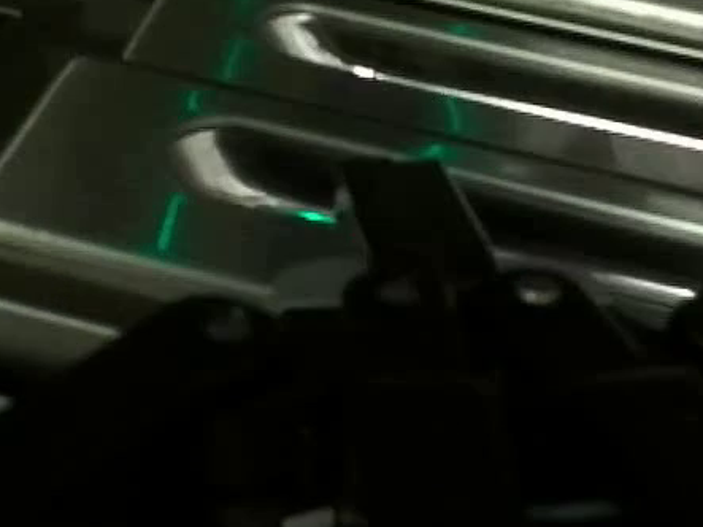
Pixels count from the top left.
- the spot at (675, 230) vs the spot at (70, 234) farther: The spot at (675, 230)
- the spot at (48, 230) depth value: 18.7 cm
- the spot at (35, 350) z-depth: 17.2 cm
